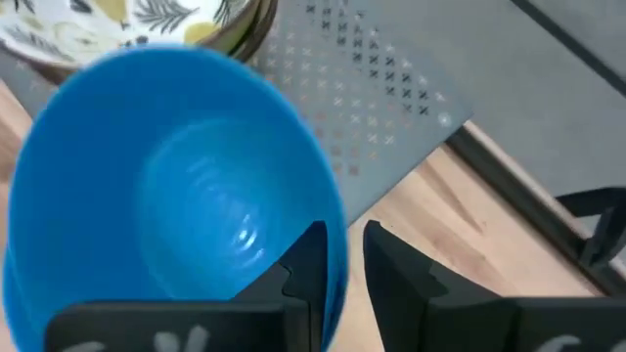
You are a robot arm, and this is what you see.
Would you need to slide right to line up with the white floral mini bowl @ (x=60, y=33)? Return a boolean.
false

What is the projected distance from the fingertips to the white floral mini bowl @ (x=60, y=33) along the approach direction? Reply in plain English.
Only counting the approach direction, the white floral mini bowl @ (x=60, y=33) is forward of the fingertip plane by 5.7 cm.

